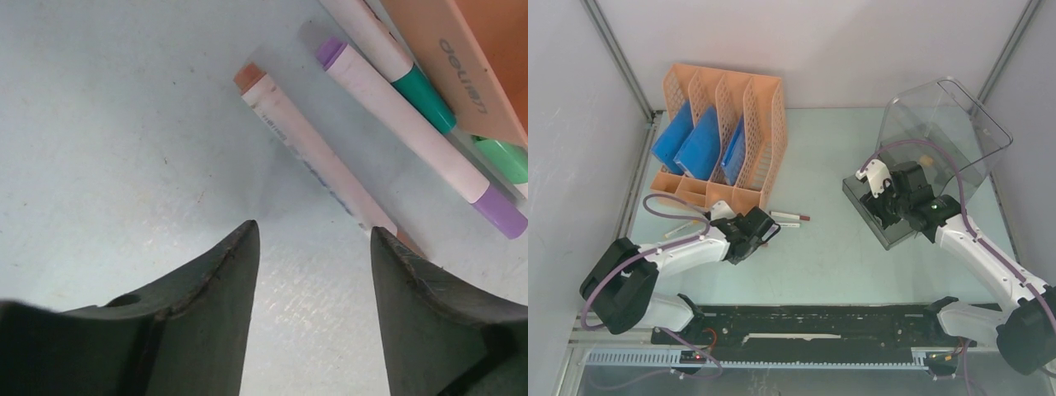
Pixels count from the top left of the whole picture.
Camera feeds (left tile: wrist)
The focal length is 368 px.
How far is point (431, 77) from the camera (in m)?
0.148
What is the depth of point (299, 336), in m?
0.177
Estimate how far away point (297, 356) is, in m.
0.179
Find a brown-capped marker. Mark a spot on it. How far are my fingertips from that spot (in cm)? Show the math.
Where the fingertips would meet: pixel (312, 236), depth ~ 14.9 cm
Brown-capped marker: pixel (311, 149), depth ~ 14.6 cm
Forward = object depth - fingertip depth = 14.6 - 14.9 = -0.3 cm
Right of the fingertips ~ 0.0 cm
Down from the fingertips ~ -3.5 cm
Straight-line distance = sqrt(forward**2 + right**2 + down**2) = sqrt((-0.3)**2 + 0.0**2 + (-3.5)**2) = 3.5 cm
